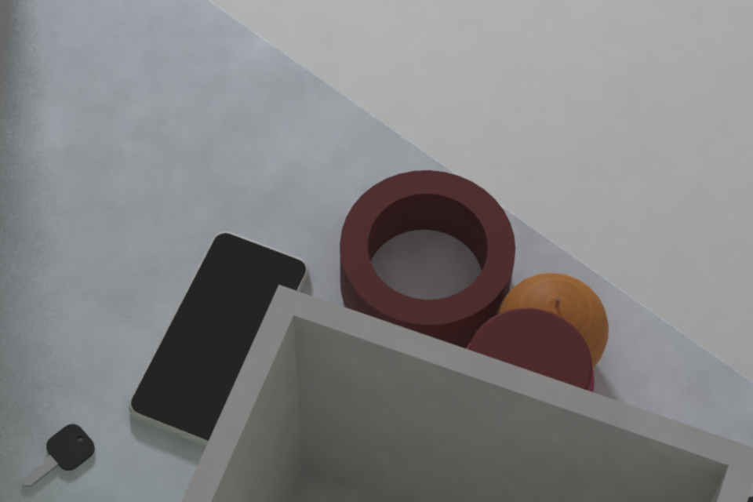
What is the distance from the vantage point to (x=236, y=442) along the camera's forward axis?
939mm

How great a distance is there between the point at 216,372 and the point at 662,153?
44.68 inches

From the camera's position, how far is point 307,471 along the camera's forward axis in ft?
3.814

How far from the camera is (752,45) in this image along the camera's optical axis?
229.3 centimetres

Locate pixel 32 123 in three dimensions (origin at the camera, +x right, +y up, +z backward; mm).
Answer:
(-234, 87, -1284)

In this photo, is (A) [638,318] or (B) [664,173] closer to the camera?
(A) [638,318]

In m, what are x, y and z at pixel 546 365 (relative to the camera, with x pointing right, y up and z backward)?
(0.095, -0.064, -1.058)

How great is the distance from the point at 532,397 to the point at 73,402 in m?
0.357

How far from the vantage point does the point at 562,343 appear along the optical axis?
1.064 metres

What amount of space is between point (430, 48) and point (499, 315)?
1.244m

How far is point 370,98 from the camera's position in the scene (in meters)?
2.249

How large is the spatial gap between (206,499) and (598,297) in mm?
345

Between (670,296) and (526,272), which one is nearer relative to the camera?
(526,272)

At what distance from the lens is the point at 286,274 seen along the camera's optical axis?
1.223 m

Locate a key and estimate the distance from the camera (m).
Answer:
[63,452], 1.167 m

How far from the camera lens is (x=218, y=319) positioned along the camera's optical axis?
3.958ft

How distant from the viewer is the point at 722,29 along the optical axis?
2.304 metres

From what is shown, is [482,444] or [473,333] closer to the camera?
[482,444]
